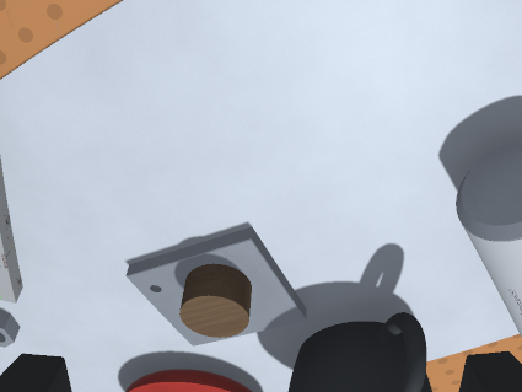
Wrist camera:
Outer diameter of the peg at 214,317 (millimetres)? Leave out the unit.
35
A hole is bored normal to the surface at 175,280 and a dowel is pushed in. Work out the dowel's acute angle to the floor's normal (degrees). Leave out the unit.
0
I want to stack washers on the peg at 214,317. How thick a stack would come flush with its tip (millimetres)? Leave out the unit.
21
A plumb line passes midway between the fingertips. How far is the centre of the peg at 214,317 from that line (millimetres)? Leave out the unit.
123
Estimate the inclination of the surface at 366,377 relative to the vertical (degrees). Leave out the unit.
5
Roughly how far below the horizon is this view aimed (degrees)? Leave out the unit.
50
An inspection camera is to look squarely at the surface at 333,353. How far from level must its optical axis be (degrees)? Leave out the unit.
9
